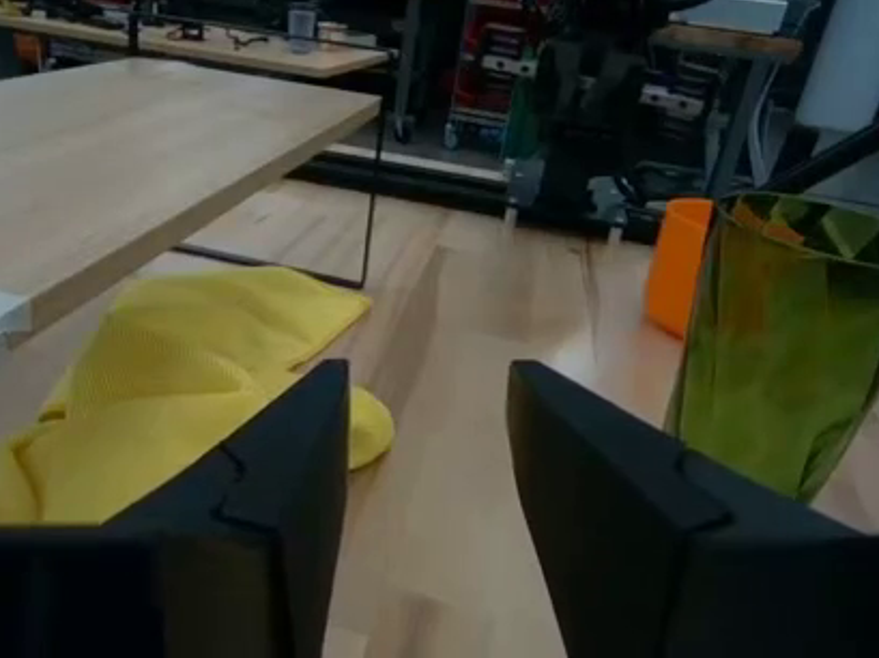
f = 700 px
How far ahead of the fingertips is the green tumbler at (826, 280), measured along the gripper's pointing direction?
A. 15 centimetres B. 4 centimetres C. 7 centimetres D. 30 centimetres
A.
Where does the green tumbler at (826, 280) sit laterally compared with the fingertips?
A. right 16 centimetres B. left 16 centimetres
A.
